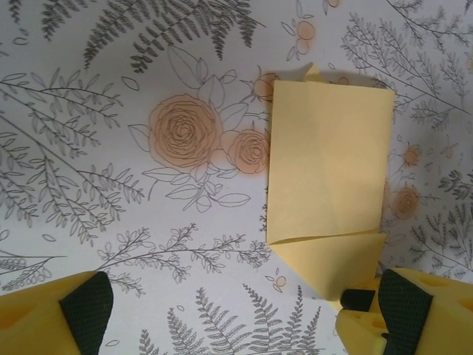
Q1. Is the paper at (330, 129) inside 30 centimeters of the manipulator's finger tips? True or false?
A1. true

